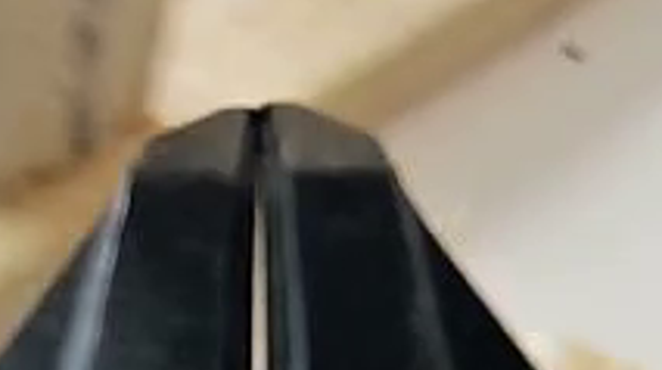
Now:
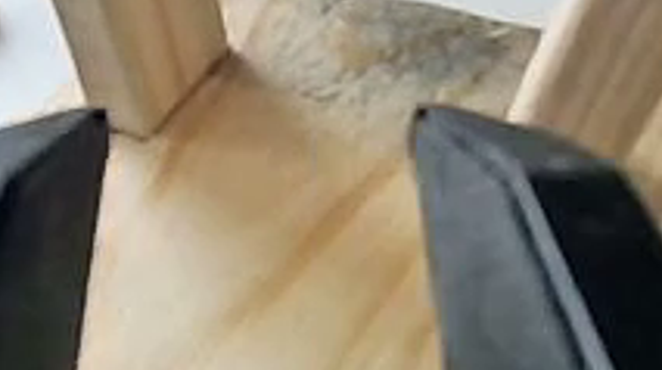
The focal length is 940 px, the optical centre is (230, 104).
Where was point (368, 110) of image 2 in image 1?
out of view
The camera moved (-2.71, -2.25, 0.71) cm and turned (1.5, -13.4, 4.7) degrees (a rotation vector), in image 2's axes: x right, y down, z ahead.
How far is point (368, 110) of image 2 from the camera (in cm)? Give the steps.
Same point in image 1: out of view, so can't triangulate
Estimated depth ≈ 20.6 cm
